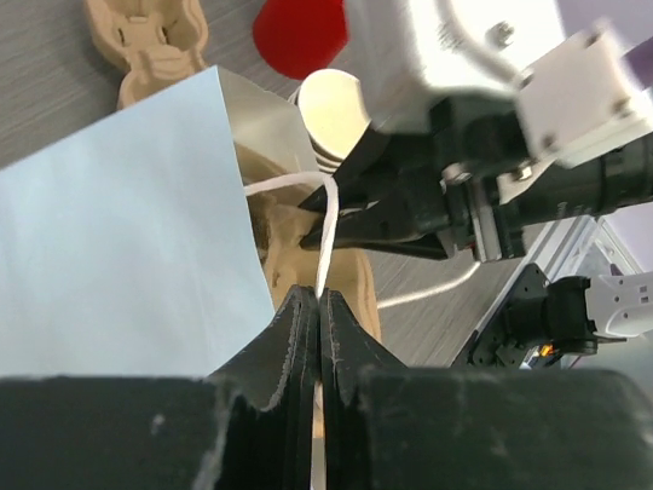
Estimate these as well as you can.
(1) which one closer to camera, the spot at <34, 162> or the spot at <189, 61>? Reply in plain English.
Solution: Closer: the spot at <34, 162>
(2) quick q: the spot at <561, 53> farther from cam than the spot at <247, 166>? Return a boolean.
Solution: False
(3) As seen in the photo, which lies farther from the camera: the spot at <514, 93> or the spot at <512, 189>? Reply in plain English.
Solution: Probably the spot at <512, 189>.
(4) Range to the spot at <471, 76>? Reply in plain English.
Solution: 9.5cm or so.
